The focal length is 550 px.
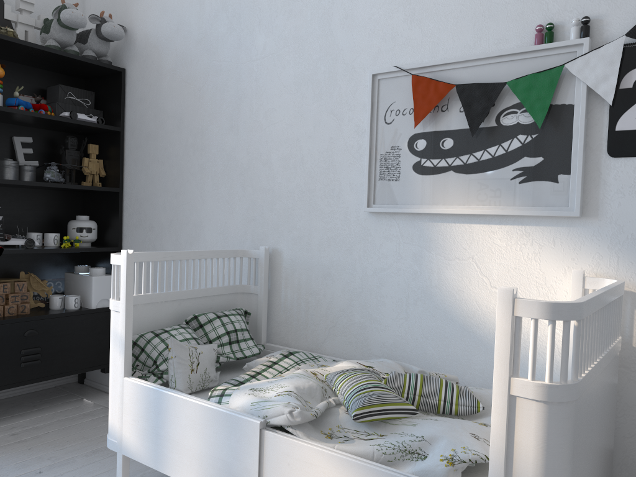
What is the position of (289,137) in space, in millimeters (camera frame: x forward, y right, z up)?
(2177, -114, 417)

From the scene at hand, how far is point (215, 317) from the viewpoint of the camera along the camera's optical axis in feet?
6.56

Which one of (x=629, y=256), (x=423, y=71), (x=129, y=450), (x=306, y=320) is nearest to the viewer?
(x=629, y=256)

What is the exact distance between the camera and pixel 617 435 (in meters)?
1.51

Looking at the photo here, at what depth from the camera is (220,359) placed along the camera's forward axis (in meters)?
1.91

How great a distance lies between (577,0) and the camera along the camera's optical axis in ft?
5.10

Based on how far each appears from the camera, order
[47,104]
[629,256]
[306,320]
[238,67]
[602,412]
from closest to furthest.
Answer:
[602,412] < [629,256] < [306,320] < [238,67] < [47,104]

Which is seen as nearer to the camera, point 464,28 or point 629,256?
point 629,256

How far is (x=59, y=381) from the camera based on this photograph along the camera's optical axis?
298 cm

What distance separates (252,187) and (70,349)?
1218 millimetres

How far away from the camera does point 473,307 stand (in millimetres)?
1743

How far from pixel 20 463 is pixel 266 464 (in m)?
1.23

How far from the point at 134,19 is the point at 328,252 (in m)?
1.64

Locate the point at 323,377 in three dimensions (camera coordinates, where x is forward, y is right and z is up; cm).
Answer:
(153, 1, -37)

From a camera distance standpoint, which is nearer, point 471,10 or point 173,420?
point 173,420

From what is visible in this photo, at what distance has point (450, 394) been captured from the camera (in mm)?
1412

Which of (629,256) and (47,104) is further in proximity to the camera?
(47,104)

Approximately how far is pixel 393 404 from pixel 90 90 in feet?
8.07

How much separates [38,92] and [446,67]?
2.09 meters

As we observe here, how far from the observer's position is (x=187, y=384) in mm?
1679

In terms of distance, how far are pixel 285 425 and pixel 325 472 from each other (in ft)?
0.50

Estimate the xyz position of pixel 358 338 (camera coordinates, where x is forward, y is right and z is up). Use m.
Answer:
(2.00, 0.15, -0.34)

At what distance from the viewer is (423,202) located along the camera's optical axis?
1.81 meters
